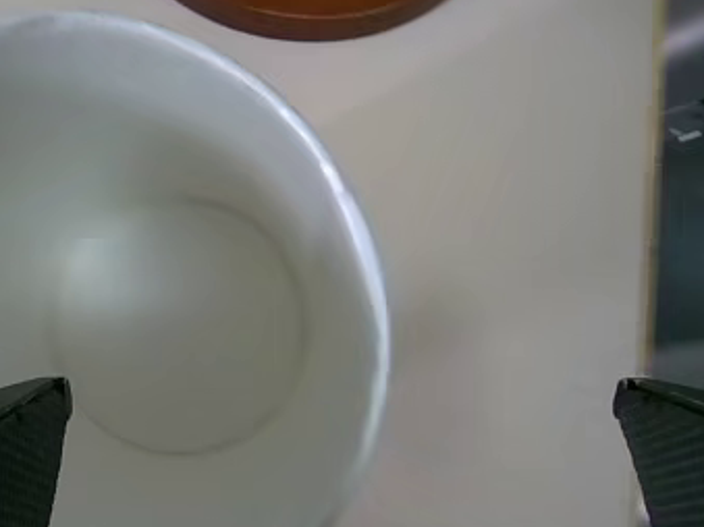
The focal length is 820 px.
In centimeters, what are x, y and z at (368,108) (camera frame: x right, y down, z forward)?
(0.3, -3.5, 19.1)

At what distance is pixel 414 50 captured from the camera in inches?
7.76

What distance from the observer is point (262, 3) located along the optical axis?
18.7 cm

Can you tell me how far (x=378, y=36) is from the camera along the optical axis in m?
0.20

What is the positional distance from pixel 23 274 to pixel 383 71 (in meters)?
0.09

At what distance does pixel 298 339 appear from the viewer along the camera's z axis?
168mm

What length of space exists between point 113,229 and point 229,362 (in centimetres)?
3.7

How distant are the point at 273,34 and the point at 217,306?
6.7 centimetres

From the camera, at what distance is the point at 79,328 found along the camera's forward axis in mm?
163

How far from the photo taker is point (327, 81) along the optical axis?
0.630 feet

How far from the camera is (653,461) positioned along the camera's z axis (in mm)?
98

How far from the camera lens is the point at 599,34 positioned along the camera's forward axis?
0.669ft

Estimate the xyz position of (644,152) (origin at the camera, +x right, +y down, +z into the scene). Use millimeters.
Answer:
(66, -25, 197)

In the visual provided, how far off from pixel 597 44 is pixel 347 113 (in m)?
0.06

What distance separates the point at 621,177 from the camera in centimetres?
19.5

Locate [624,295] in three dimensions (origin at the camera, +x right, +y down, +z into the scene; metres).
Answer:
(0.059, 0.007, 0.187)
